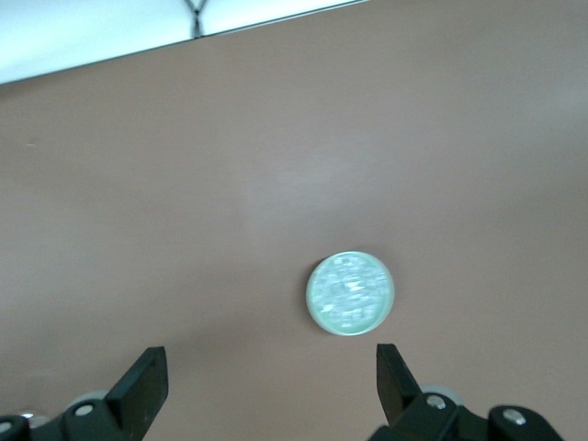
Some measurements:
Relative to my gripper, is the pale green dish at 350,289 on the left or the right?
right
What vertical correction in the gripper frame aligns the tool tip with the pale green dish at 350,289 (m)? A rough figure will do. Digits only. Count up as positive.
-0.10
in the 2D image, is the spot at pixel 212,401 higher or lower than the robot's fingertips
lower
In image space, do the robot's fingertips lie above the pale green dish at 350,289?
no
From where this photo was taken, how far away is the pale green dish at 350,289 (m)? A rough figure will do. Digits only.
0.58
